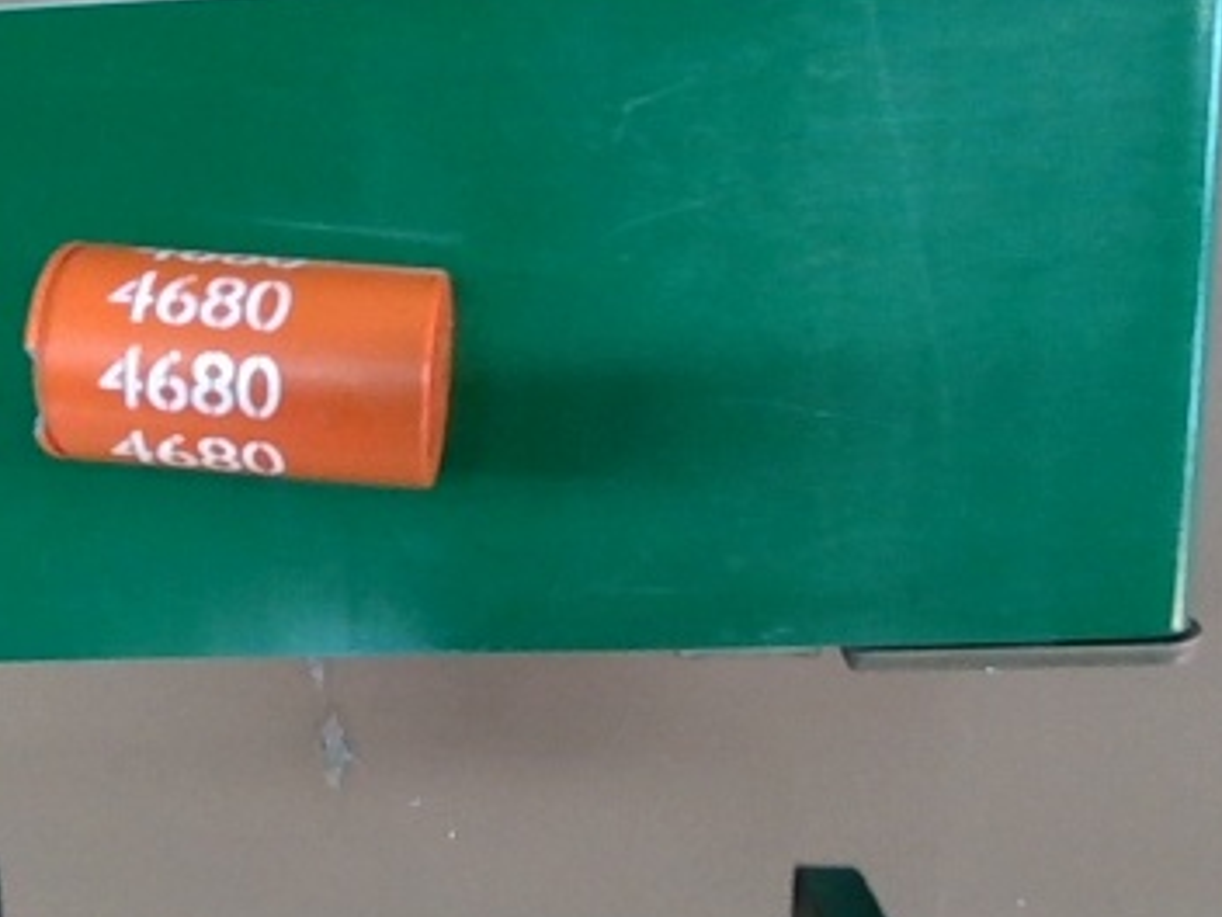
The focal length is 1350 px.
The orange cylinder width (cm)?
4
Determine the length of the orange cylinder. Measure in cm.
8
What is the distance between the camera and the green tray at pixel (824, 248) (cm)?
29
